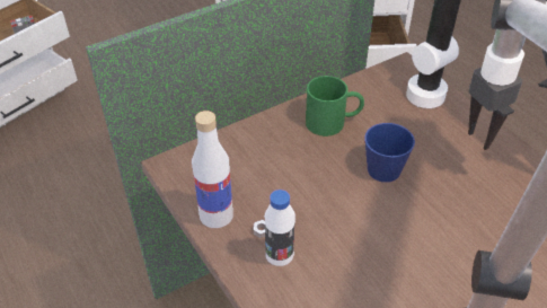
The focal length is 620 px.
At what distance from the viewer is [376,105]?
51.77 inches

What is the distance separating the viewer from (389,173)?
3.721ft

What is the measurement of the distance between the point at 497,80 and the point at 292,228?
0.40 m

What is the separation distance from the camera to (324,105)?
3.913ft

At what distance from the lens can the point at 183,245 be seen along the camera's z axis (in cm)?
168.0

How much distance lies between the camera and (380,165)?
1.12 metres

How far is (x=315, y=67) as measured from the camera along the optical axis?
1.53 meters

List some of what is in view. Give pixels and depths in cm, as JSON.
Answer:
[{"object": "cup", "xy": [387, 144], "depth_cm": 118.1}, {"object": "mug", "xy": [328, 112], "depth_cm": 120.4}, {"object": "bottle", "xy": [211, 174], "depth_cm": 98.7}]

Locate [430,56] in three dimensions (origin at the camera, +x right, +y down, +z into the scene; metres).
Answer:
(0.305, -0.188, 1.223)

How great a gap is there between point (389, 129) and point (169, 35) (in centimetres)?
46.8

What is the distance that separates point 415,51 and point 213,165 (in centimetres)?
51.2

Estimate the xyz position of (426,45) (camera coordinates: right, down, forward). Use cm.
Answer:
(29.8, -21.0, 122.2)

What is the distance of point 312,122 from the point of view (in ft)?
4.05

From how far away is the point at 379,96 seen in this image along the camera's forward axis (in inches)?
52.59
